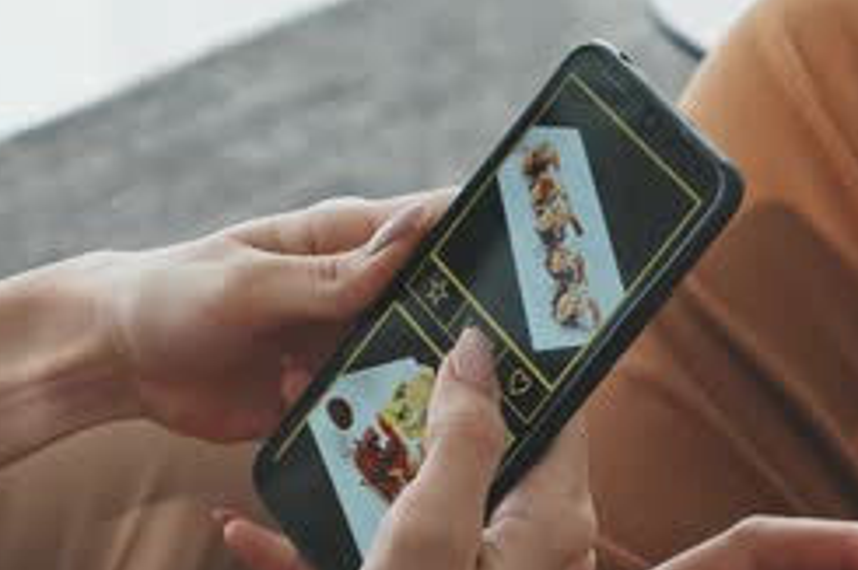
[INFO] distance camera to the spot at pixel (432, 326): 40.2 inches
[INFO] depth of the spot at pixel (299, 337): 42.0 inches
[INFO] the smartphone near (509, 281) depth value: 39.5 inches
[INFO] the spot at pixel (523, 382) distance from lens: 38.8 inches
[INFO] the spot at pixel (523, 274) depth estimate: 39.5 inches
